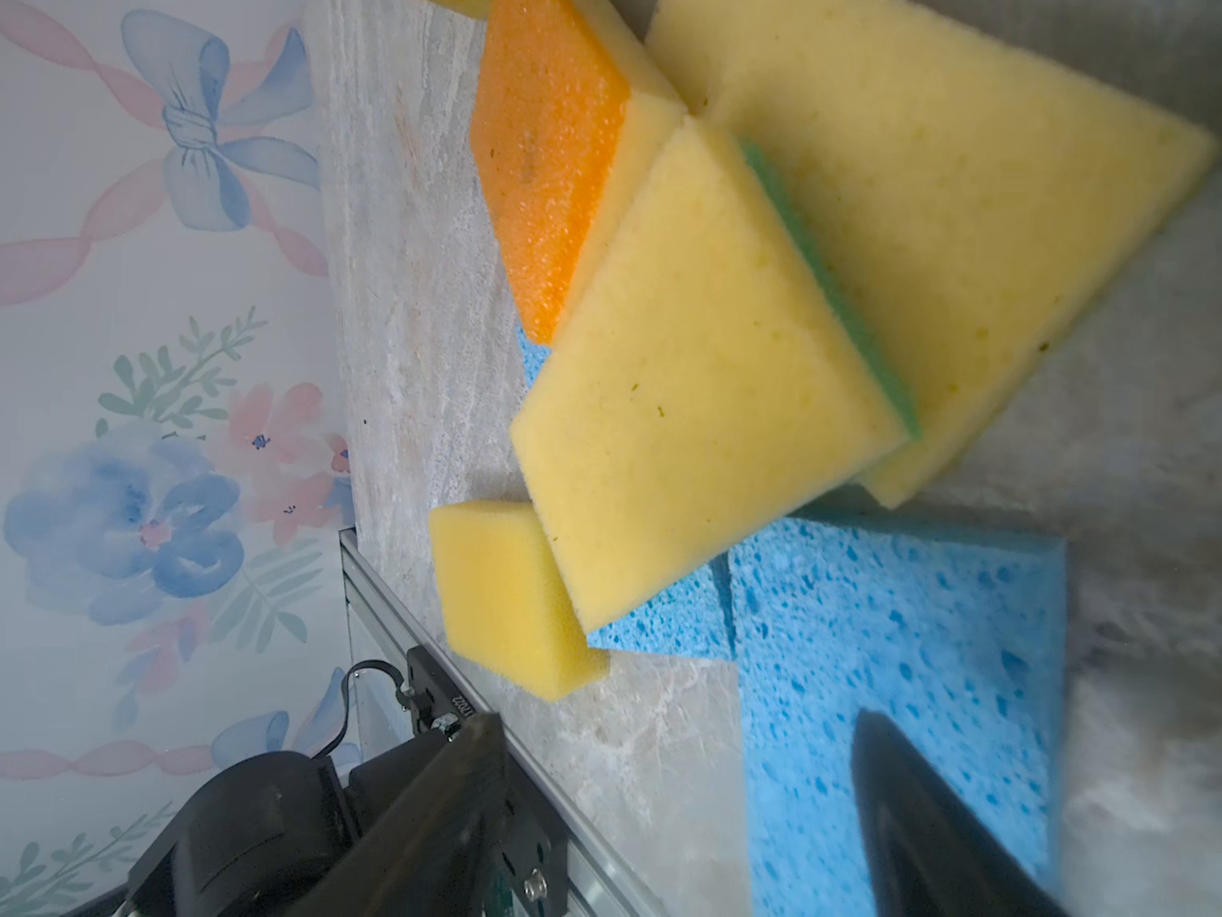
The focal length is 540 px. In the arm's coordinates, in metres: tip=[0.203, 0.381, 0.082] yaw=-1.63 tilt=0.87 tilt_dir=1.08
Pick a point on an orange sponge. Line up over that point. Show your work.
Orange sponge: pixel (576, 115)
Where the gripper would land: (828, 637)
Offset right in the picture ≈ -0.051 m
Offset up in the picture ≈ 0.114 m
Picture right, in the arm's axes = (cos(yaw), sin(yaw)) = (cos(-1.63), sin(-1.63)) = (-0.059, -0.998)
Picture up, in the arm's axes = (-sin(yaw), cos(yaw)) = (0.998, -0.059)
Move = offset right × picture right + offset up × picture up = -0.051 × (-0.059, -0.998) + 0.114 × (0.998, -0.059) = (0.117, 0.044) m
New position = tip + move = (0.203, 0.381) + (0.117, 0.044) = (0.320, 0.425) m
Length of the move = √(0.117² + 0.044²) = 0.125 m
Lined up before moving (within 0.02 m)? 0.125 ≥ 0.02, so no
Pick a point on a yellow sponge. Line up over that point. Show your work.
Yellow sponge: pixel (512, 627)
Where the gripper would land: (828, 637)
Offset right in the picture ≈ -0.139 m
Offset up in the picture ≈ -0.043 m
Picture right, in the arm's axes = (cos(yaw), sin(yaw)) = (cos(-1.63), sin(-1.63)) = (-0.059, -0.998)
Picture up, in the arm's axes = (-sin(yaw), cos(yaw)) = (0.998, -0.059)
Move = offset right × picture right + offset up × picture up = -0.139 × (-0.059, -0.998) + (-0.043) × (0.998, -0.059) = (-0.035, 0.141) m
New position = tip + move = (0.203, 0.381) + (-0.035, 0.141) = (0.168, 0.522) m
Length of the move = √((-0.035)² + 0.141²) = 0.145 m
Lined up before moving (within 0.02 m)? 0.145 ≥ 0.02, so no
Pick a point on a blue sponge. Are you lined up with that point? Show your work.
Blue sponge: pixel (913, 624)
Where the gripper would land: (828, 637)
Offset right in the picture ≈ 0.019 m
Offset up in the picture ≈ 0.009 m
Picture right, in the arm's axes = (cos(yaw), sin(yaw)) = (cos(-1.63), sin(-1.63)) = (-0.059, -0.998)
Picture up, in the arm's axes = (-sin(yaw), cos(yaw)) = (0.998, -0.059)
Move = offset right × picture right + offset up × picture up = 0.019 × (-0.059, -0.998) + 0.009 × (0.998, -0.059) = (0.008, -0.019) m
New position = tip + move = (0.203, 0.381) + (0.008, -0.019) = (0.211, 0.362) m
Length of the move = √(0.008² + (-0.019)²) = 0.021 m
Lined up (within 0.02 m)? 0.021 ≥ 0.02, so no
